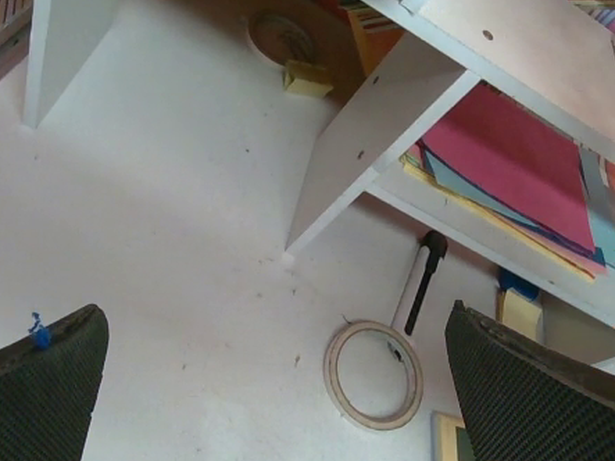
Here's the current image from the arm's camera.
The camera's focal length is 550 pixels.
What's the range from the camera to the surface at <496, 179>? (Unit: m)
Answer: Around 0.472 m.
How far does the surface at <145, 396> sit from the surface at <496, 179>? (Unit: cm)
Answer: Straight line: 33.2 cm.
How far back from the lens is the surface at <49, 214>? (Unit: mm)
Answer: It's 411 mm away.
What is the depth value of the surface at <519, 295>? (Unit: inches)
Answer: 24.1 in, roughly.
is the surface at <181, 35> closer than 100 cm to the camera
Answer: yes
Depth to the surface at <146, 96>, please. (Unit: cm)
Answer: It's about 51.4 cm away.
